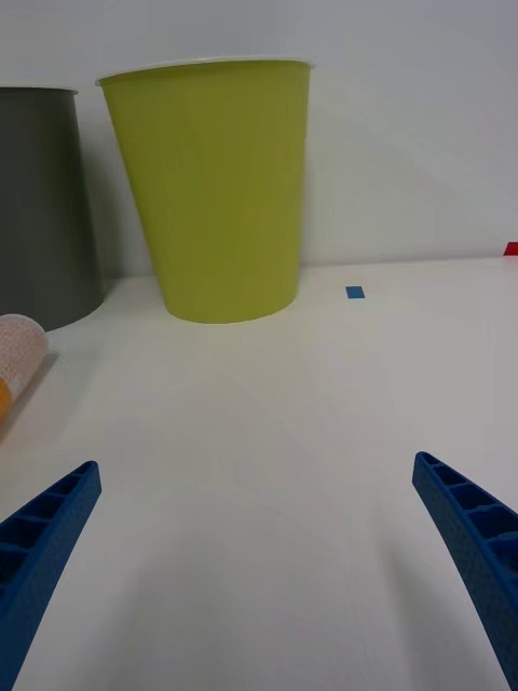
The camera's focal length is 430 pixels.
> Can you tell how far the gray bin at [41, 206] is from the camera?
40.5 centimeters, roughly.
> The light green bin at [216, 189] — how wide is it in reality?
I'd say 17.2 centimeters.
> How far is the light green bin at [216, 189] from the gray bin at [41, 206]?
Just about 17.6 centimeters.
